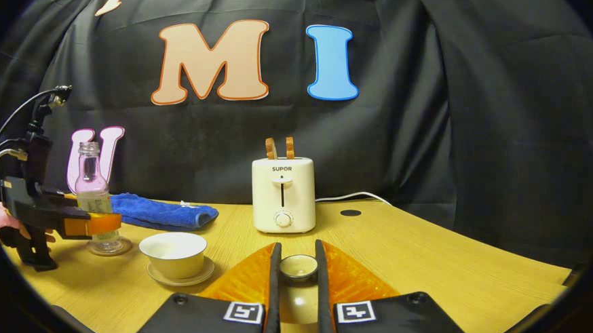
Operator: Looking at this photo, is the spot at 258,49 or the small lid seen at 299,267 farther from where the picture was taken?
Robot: The spot at 258,49.
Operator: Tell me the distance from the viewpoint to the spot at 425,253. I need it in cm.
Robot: 29.0 cm.
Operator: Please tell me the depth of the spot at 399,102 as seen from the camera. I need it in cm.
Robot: 63.6 cm.
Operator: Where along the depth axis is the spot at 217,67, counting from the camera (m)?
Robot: 0.603 m.
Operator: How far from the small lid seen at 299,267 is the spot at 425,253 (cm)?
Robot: 27.9 cm.
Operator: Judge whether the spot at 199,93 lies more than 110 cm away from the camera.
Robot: No.
